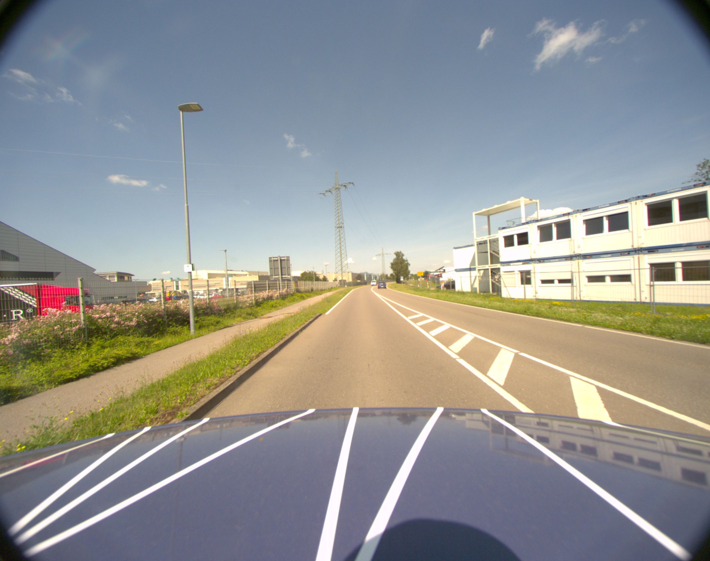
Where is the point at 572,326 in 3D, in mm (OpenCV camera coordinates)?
(6960, 1374, 8036)

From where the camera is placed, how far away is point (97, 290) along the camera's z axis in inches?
256

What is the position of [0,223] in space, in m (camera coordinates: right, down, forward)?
(-68.60, -11.54, 48.04)

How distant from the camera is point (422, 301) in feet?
60.4

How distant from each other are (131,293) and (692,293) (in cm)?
2266

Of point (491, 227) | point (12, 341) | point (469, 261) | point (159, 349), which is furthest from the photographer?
point (469, 261)

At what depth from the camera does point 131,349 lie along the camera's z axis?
262 inches

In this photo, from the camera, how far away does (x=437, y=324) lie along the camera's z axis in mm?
9181

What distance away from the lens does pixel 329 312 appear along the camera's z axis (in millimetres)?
14080

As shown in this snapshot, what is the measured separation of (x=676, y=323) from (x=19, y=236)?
88.9 meters

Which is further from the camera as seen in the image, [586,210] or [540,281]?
[540,281]

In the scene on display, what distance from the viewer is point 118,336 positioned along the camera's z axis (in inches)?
271

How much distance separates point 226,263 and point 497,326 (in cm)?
2044

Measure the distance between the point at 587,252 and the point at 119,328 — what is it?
2206cm

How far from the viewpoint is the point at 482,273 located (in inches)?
1090

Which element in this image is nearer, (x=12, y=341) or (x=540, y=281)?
(x=12, y=341)

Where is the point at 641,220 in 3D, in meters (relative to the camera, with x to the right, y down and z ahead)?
(14.62, -3.21, 12.79)

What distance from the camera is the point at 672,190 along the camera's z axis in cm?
1182

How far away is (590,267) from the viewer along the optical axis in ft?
48.3

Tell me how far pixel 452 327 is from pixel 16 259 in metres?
82.4

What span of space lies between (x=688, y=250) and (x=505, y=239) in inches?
356

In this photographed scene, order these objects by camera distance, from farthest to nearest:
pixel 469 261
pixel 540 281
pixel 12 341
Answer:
pixel 469 261
pixel 540 281
pixel 12 341

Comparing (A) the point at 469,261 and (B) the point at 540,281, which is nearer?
(B) the point at 540,281
